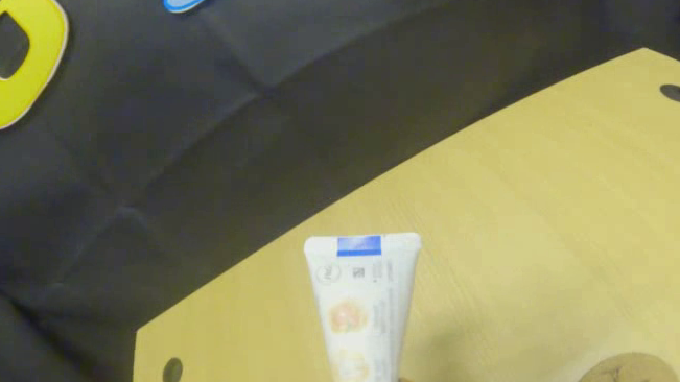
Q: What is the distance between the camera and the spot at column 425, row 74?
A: 42.6 centimeters.
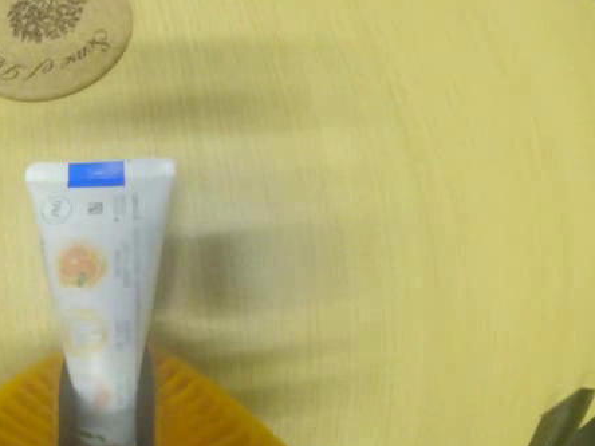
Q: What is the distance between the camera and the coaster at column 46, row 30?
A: 18.3 centimeters.
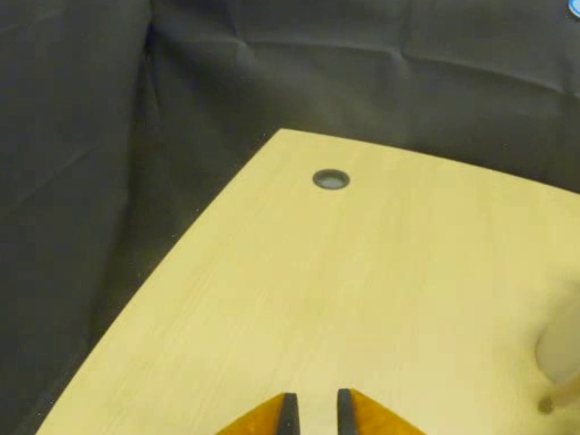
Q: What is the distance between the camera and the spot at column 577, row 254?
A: 39.0 centimeters.
